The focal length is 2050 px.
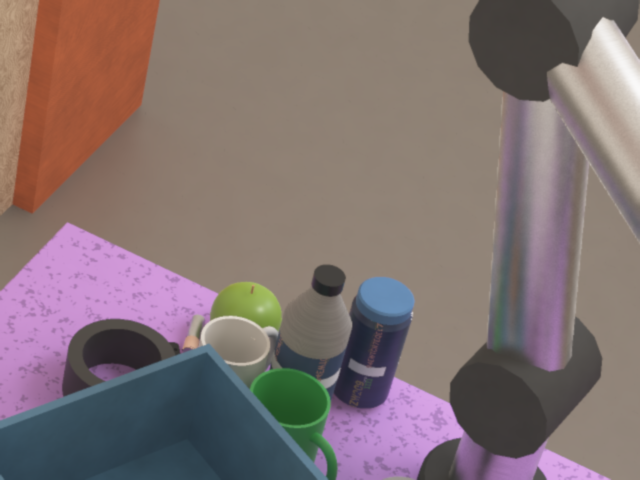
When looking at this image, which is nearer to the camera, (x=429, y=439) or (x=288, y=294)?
(x=429, y=439)

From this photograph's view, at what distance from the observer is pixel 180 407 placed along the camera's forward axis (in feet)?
6.276

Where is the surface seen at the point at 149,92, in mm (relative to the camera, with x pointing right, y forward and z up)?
(-293, 3530, 254)

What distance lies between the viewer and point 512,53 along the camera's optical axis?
1.622 metres

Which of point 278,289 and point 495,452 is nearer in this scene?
point 495,452

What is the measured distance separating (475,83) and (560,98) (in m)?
2.144

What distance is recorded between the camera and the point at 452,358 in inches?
124.97

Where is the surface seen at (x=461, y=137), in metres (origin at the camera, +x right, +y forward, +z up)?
(0.249, 3.609, 0.180)

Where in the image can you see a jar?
[374, 342]

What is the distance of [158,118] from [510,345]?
1770mm

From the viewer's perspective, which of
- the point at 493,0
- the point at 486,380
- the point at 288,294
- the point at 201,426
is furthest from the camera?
the point at 288,294

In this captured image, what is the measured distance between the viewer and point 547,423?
179.1cm

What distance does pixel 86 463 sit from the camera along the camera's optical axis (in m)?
1.876

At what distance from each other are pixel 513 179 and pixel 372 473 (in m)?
0.400

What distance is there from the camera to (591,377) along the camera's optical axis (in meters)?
1.852

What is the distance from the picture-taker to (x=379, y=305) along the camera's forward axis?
195.6 cm

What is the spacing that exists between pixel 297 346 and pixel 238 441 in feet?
0.345

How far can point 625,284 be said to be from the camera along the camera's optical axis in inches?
133.57
